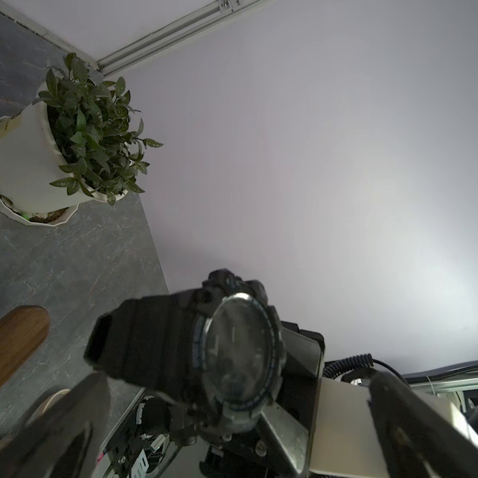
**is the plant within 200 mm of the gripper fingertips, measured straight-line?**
nope

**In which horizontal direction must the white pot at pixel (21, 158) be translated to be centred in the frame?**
right

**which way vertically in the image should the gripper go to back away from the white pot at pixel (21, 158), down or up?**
down

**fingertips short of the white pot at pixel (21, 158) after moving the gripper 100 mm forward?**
yep

